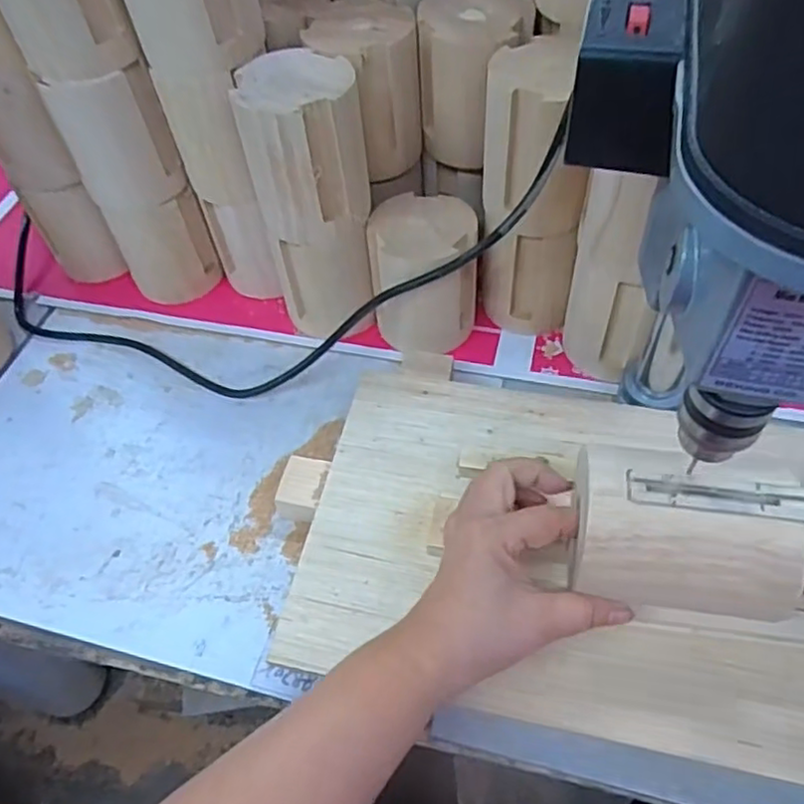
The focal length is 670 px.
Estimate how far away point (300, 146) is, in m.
0.41
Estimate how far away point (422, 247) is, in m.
0.48
